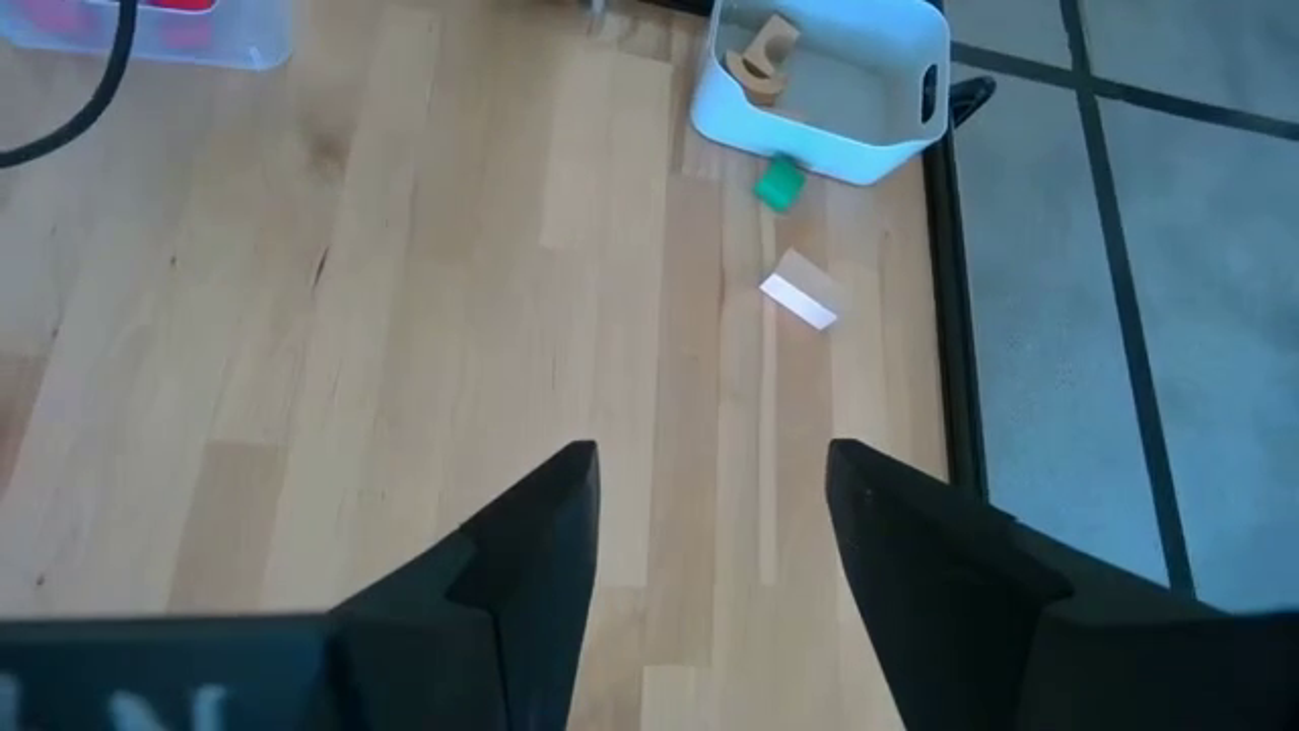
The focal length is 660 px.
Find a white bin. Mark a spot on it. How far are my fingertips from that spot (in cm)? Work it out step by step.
Where the fingertips would meet: at (713, 472), depth ~ 10.9 cm
White bin: at (855, 118), depth ~ 58.9 cm
Ahead = object depth - fingertip depth = 58.9 - 10.9 = 48.0 cm
Right of the fingertips ~ 17.5 cm
Down from the fingertips ~ -23.6 cm
Distance = sqrt(ahead**2 + right**2 + down**2) = sqrt(48.0**2 + 17.5**2 + (-23.6)**2) = 56.3 cm
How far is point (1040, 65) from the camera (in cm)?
192.3
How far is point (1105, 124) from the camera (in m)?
1.923
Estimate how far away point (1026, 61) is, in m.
1.910
